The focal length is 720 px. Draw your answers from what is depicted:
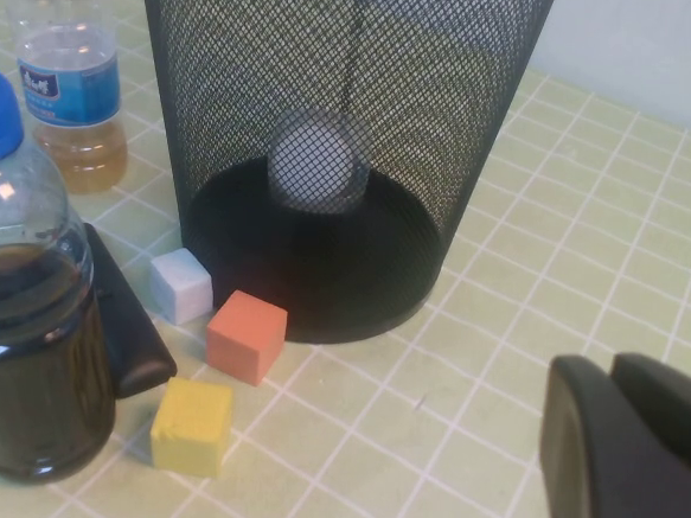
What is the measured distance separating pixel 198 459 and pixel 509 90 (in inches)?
10.13

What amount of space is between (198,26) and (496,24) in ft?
0.46

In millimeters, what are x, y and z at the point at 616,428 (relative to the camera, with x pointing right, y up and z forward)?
(35, -22, 92)

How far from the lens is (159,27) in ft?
1.19

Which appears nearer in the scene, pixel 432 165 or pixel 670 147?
pixel 432 165

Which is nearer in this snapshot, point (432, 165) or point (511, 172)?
point (432, 165)

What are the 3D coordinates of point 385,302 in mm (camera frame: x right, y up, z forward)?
(26, -29, 468)

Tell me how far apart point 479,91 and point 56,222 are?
0.22m

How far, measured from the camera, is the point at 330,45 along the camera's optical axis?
1.109ft

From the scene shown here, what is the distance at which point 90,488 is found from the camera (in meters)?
0.38

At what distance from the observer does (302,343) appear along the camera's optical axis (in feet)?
1.53

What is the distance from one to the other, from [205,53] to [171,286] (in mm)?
151

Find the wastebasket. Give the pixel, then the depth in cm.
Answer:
(313, 74), 34.9 cm

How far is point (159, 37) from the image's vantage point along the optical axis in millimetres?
367

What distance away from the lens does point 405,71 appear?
350 millimetres

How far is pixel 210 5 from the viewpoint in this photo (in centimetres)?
33.3

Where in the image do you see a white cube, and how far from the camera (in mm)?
(181, 285), 446 mm

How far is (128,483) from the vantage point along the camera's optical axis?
38.4cm

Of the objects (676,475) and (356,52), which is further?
(356,52)

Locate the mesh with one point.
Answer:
[313, 165]
